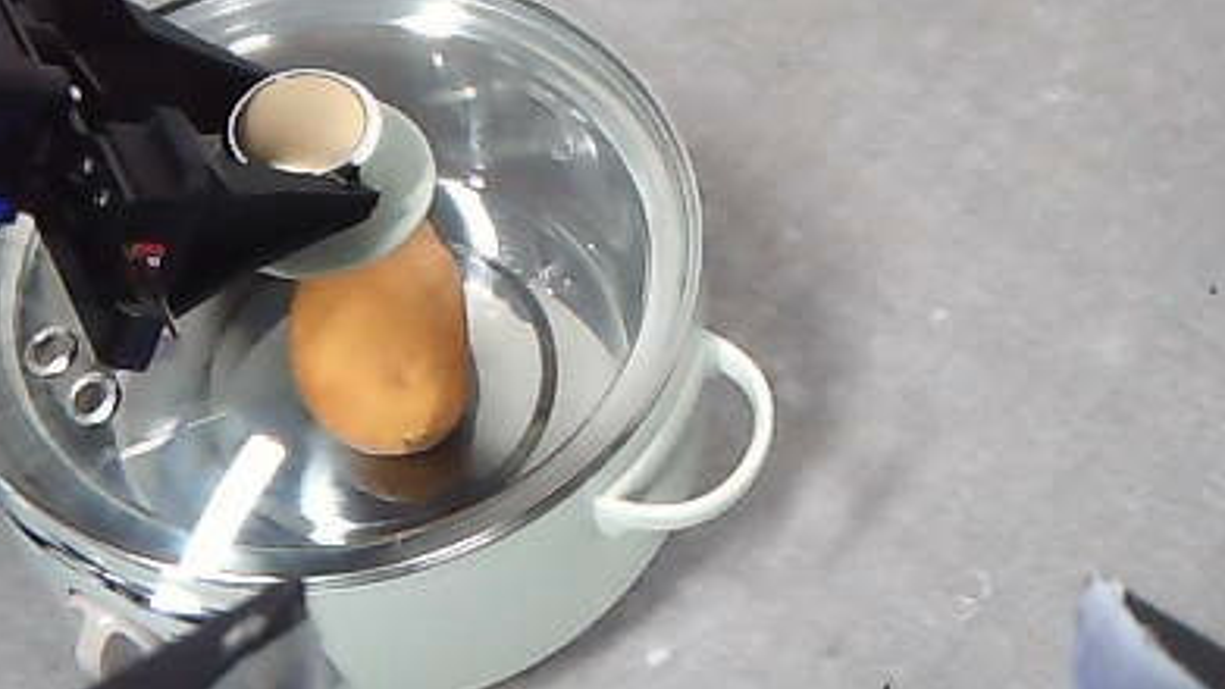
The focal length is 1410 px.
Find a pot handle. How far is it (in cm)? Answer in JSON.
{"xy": [618, 515], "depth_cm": 43.2}
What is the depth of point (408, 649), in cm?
44.6
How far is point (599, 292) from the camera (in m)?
0.531
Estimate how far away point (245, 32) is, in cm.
49.0
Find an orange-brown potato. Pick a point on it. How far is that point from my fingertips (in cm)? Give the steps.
Where the fingertips would meet: pixel (700, 612), depth ≈ 13.4 cm
Orange-brown potato: pixel (374, 330), depth ≈ 47.5 cm
Ahead = object depth - fingertip depth = 47.5 - 13.4 = 34.1 cm
Right of the fingertips ≈ -11.0 cm
Down from the fingertips ≈ -2.9 cm
Distance = √(ahead² + right² + down²) = √(34.1² + (-11.0)² + (-2.9)²) = 35.9 cm
